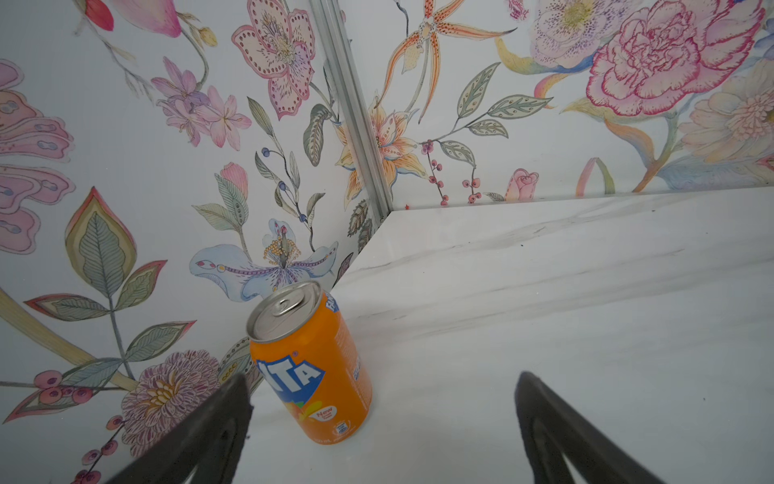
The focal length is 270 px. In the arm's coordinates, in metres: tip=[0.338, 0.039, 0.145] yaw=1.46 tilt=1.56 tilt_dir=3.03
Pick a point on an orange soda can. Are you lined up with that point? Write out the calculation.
Orange soda can: pixel (319, 377)
Where the gripper would land if it went straight down: below the picture
Offset right in the picture ~ -0.059 m
Offset up in the picture ~ 0.061 m
Picture right, in the arm's axes = (cos(yaw), sin(yaw)) = (cos(1.46), sin(1.46)) = (0.111, 0.994)
Picture up, in the arm's axes = (-sin(yaw), cos(yaw)) = (-0.994, 0.111)
Move = offset right * picture right + offset up * picture up = -0.059 * (0.111, 0.994) + 0.061 * (-0.994, 0.111) = (-0.067, -0.052) m
Target = tip + move = (0.338, 0.039) + (-0.067, -0.052) = (0.271, -0.013) m
Distance to move = sqrt((-0.067)**2 + (-0.052)**2) = 0.085 m
Lined up (within 0.02 m)? 0.085 >= 0.02, so no
